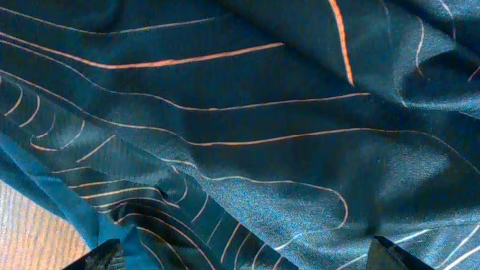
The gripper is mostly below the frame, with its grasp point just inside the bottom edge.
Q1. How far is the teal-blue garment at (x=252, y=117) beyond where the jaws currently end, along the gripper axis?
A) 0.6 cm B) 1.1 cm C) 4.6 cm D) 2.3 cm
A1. D)

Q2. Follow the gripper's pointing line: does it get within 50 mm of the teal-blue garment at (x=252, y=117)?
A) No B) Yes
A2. B)

